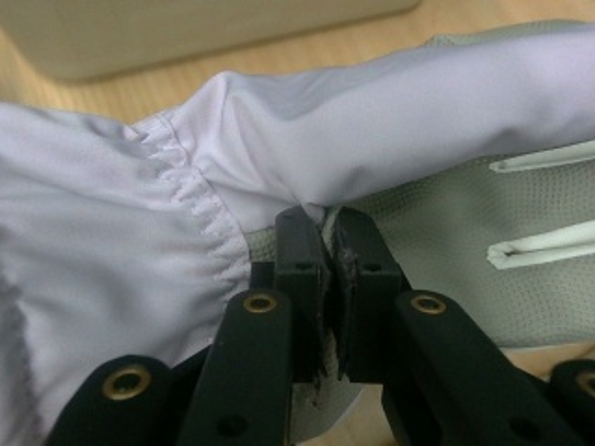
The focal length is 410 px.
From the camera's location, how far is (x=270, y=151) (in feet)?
0.37

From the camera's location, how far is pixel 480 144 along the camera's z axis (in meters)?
0.11

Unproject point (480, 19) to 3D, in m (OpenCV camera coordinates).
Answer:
(0.121, -0.135, 0.271)

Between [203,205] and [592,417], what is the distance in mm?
101

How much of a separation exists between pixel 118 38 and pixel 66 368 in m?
0.16

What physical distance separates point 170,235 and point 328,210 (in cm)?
4.8

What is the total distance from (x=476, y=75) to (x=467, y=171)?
0.07 m

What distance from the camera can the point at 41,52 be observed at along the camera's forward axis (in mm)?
184

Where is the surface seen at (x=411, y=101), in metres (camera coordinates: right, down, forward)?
(0.028, -0.030, 0.101)

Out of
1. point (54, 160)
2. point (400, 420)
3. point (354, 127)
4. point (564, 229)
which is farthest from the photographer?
point (564, 229)

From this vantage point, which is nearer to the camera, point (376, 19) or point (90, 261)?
point (90, 261)

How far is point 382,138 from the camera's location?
0.10 meters

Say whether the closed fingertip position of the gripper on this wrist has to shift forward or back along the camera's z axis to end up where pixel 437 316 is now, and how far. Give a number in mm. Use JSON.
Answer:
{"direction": "back", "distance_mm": 43}

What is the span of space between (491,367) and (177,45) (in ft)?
0.69

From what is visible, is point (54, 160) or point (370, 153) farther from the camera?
point (54, 160)

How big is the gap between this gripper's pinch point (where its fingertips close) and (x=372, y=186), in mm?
24

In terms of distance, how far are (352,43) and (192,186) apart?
0.17 metres

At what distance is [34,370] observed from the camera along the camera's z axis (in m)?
0.09

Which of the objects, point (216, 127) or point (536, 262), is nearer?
point (216, 127)

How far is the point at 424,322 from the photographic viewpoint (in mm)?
68

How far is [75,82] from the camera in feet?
0.68

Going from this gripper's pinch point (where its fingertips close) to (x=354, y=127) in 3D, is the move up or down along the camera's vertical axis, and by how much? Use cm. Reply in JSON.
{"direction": "up", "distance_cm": 3.0}

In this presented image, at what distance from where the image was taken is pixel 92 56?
0.633ft

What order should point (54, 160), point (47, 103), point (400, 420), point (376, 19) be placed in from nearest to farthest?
point (400, 420)
point (54, 160)
point (47, 103)
point (376, 19)

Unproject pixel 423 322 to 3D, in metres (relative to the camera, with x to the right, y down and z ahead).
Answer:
(0.021, 0.016, 0.068)

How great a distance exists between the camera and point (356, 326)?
0.260ft

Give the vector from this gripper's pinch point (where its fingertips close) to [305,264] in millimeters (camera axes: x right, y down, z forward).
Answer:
(-2, 2, -31)
